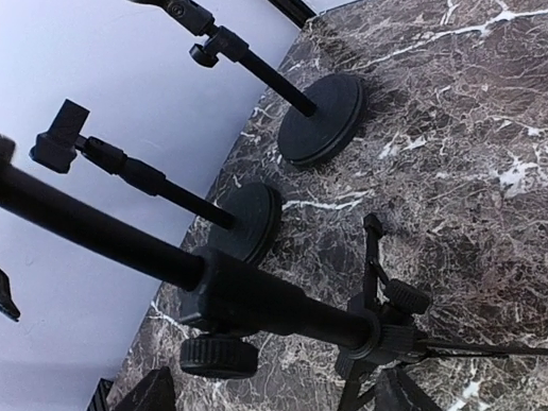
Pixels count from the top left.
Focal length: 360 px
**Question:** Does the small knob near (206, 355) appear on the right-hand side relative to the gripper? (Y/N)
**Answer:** N.

